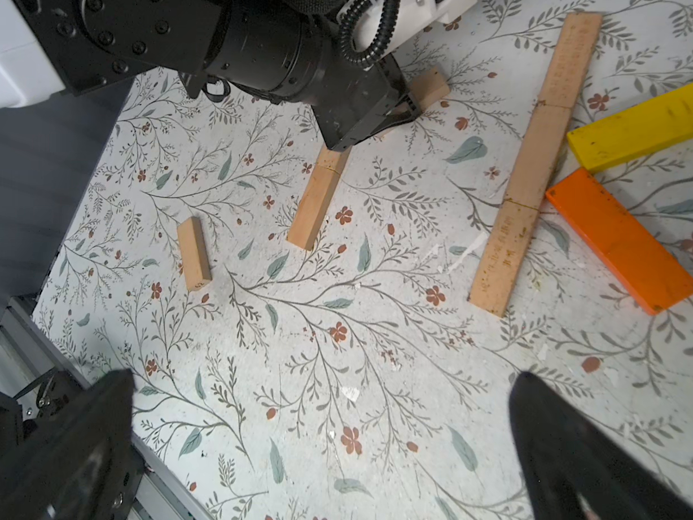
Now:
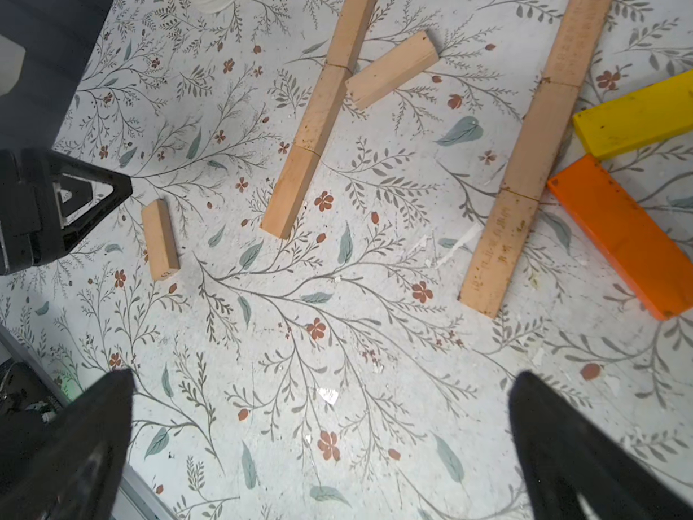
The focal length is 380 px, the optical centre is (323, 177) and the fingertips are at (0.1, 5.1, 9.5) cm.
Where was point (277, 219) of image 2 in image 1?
[302, 232]
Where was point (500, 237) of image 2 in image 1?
[504, 243]
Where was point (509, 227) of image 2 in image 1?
[512, 234]
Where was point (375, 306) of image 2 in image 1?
[392, 309]
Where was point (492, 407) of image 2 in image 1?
[501, 400]
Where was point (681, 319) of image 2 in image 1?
[671, 314]
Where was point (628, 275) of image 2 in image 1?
[622, 275]
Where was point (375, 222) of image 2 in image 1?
[391, 233]
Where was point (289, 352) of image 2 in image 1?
[314, 354]
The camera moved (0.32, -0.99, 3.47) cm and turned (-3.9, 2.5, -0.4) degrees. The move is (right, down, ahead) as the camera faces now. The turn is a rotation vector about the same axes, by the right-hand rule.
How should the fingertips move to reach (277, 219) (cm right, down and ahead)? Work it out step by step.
In image 1: (302, 232)
Lens distortion: small, but non-square pixels can throw off triangulation
Depth ~ 32.9 cm
Right of the camera ~ -3.9 cm
Down from the camera ~ 3.4 cm
From the fingertips = (right, down, depth) - fingertips = (-3.9, 3.4, 32.9) - (0.1, 5.1, 9.5) = (-4.0, -1.7, 23.4) cm
Between the fingers? no
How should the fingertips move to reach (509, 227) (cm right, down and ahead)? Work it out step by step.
In image 1: (512, 234)
Lens distortion: small
With the camera's turn undone = (512, 234) rotated by (3.9, -2.5, 0.4) degrees = (490, 208)
Shift in x = 490 - 509 = -19 px
Pixels from centre = 490 - 323 = 167 px
Depth = (focal length * move right - pixels from centre * move ahead) / shift = (380 * 0.32 - 167 * 3.47) / (-19) = (121.6 - 579.49) / (-19) = -457.89 / (-19) = 24.1 cm
Right of the camera ~ 11.9 cm
Down from the camera ~ 3.0 cm
From the fingertips = (right, down, depth) - fingertips = (11.9, 3.0, 24.1) - (0.1, 5.1, 9.5) = (11.8, -2.1, 14.6) cm
Between the fingers? no
